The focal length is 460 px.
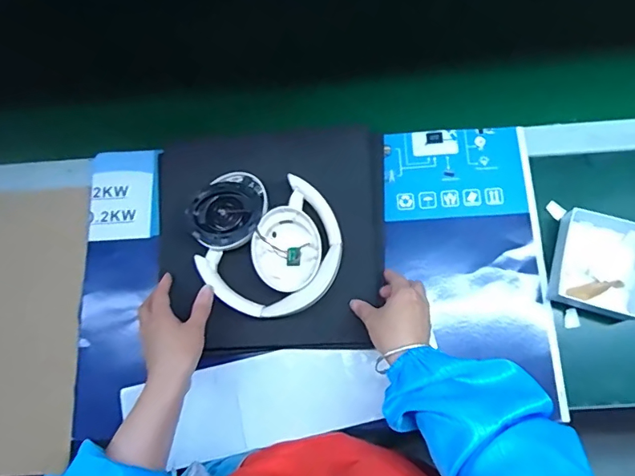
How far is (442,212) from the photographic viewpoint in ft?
1.87

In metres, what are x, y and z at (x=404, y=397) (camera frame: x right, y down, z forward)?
(0.073, 0.134, 0.387)

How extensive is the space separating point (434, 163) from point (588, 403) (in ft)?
1.08

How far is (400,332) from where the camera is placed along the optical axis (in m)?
0.43

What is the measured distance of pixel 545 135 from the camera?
57.7 cm

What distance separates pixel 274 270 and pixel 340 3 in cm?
47.8

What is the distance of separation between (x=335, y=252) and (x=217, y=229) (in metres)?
0.13

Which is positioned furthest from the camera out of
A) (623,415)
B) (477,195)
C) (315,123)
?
(623,415)

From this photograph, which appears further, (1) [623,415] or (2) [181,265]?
(1) [623,415]

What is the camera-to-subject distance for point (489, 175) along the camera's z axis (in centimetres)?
57.3

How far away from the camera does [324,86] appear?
2.548 ft

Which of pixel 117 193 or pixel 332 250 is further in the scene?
pixel 117 193

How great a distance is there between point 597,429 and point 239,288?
1212 millimetres

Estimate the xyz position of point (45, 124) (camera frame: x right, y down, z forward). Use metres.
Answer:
(-0.589, -0.246, 1.035)

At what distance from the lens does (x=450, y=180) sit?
57.7 cm

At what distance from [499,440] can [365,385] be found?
20.6 centimetres

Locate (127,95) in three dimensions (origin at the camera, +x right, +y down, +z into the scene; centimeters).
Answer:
(-41.6, -31.3, 104.2)

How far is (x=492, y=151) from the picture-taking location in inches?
22.83

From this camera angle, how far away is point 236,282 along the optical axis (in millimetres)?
527

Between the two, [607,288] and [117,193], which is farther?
[117,193]

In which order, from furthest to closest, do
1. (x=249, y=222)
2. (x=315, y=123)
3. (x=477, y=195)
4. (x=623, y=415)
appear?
(x=623, y=415)
(x=315, y=123)
(x=477, y=195)
(x=249, y=222)

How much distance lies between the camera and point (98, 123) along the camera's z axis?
1076mm

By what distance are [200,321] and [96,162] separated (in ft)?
0.97
